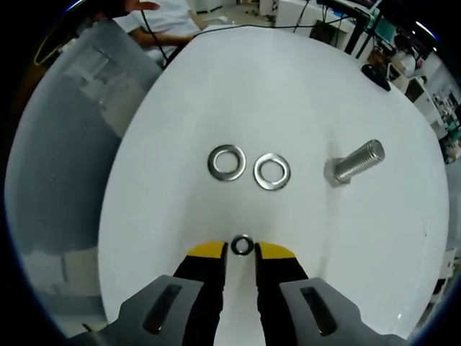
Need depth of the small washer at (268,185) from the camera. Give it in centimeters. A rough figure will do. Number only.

13

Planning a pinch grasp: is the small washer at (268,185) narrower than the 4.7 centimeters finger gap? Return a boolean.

True

